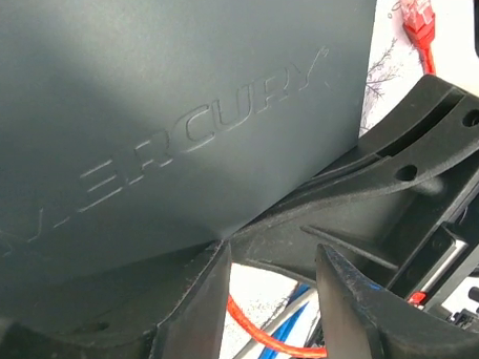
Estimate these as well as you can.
- left shift needed to align gripper with the red plug?
a. Yes
b. No
- b. No
- Robot self-check: advance 6 cm in gripper direction; still short of the red plug?
a. No
b. Yes
- b. Yes
